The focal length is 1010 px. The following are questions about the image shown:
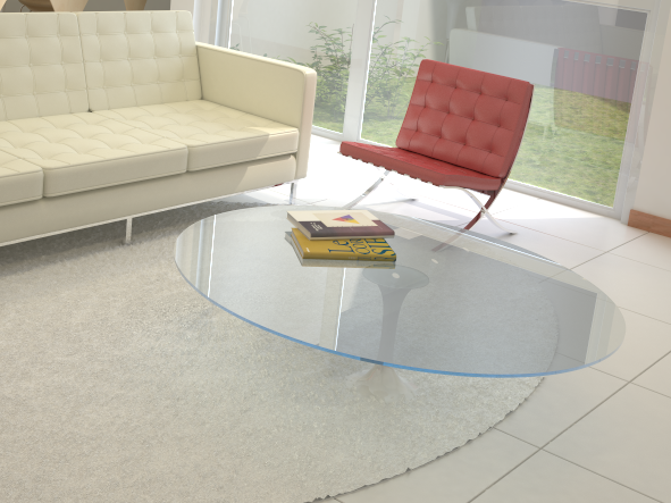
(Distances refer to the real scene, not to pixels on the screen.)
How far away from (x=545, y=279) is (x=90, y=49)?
8.80ft

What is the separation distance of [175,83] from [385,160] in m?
1.29

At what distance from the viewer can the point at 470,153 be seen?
514cm

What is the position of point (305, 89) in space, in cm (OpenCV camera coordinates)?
(-15, -83, 509)

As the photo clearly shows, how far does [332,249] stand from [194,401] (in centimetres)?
68

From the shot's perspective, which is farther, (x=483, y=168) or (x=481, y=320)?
(x=483, y=168)

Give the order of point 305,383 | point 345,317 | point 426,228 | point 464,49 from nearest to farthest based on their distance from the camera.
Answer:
point 345,317 → point 305,383 → point 426,228 → point 464,49

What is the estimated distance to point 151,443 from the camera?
2.95m

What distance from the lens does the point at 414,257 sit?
3528 mm

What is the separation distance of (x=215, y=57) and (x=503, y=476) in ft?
10.4

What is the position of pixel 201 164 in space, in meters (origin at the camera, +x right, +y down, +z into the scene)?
(-0.62, -0.40, 4.63)

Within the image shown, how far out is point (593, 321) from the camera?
10.3 feet

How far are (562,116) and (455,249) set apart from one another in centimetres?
252

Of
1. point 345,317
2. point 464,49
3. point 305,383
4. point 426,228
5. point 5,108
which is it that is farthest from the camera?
point 464,49

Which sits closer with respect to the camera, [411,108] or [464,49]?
[411,108]

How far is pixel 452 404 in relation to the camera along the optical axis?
3390mm

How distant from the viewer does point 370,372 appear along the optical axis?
3.44 meters

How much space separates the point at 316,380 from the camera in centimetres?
343

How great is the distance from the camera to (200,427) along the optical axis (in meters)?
3.07

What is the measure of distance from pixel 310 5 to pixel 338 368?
3.94m

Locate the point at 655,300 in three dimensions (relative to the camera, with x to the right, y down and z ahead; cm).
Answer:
(144, 22, 458)

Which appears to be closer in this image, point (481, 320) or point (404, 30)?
point (481, 320)

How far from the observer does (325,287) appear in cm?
316
